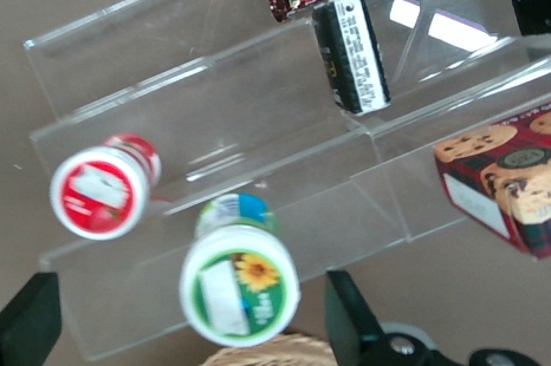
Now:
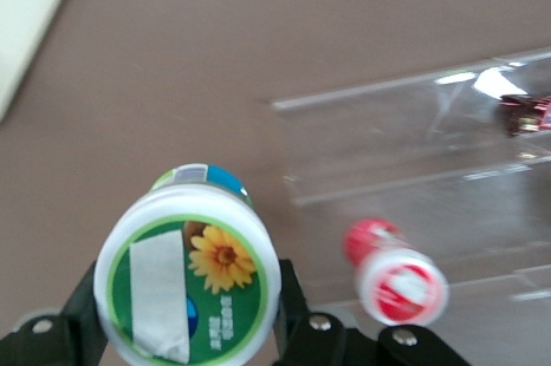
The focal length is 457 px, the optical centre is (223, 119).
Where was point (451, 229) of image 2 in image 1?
[262, 142]
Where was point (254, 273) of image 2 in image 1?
moved
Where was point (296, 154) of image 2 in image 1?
[74, 92]
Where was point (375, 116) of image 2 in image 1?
[148, 33]
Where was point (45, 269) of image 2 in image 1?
out of view
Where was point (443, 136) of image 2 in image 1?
[227, 39]
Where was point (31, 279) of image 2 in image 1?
out of view
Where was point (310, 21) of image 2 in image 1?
out of view
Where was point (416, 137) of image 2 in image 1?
[198, 47]
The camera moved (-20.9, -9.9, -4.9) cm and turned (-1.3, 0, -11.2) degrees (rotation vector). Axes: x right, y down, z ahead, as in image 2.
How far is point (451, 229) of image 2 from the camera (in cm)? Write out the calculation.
In image 1: (262, 142)
Lens distortion: small
Corrected for the turn = (262, 142) rotated by (1.3, 0, 11.2) degrees = (258, 139)
Shift in x = 258 − 451 = -193 px
Pixels from centre = 258 − 223 = 35 px
Depth = (focal length × move right − pixels from centre × move ahead) / shift = (457 × (-20.9) − 35 × (-4.9)) / (-193) = (-9551.3 − (-171.5)) / (-193) = -9379.8 / (-193) = 48.6 cm
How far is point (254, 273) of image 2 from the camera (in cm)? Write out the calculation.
In image 1: it moved, so can't triangulate
Depth ≈ 12.6 cm
